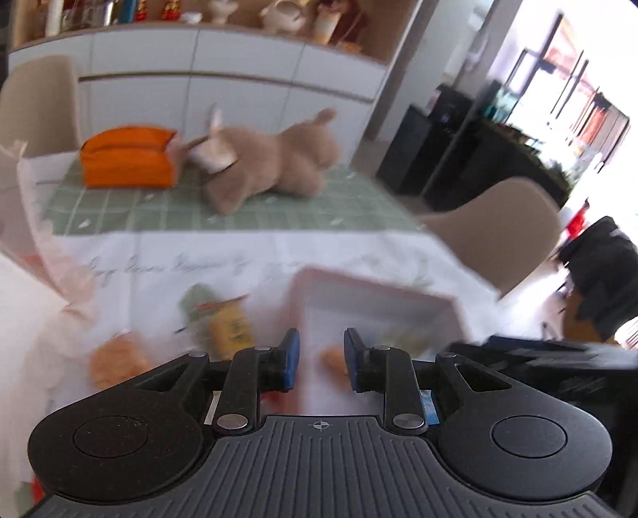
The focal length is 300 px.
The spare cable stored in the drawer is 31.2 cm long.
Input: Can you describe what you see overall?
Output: Your black gripper is in front of a table that holds a plush toy, an orange pouch, a pale pink tray and some small packaged items. Beige chairs stand around the table. Behind it are white cabinets with ornaments on top, and a bright window is off to the right.
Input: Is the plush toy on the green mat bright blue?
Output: No, the plush toy on the green mat is brown.
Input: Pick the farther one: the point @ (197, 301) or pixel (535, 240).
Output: Pixel (535, 240).
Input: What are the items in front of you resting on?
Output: They are on a table with a white covering and a green checked mat towards the back.
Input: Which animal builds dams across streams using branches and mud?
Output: The beaver
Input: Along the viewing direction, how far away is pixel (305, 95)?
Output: 110.8 cm.
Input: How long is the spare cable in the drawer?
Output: 31.2 cm
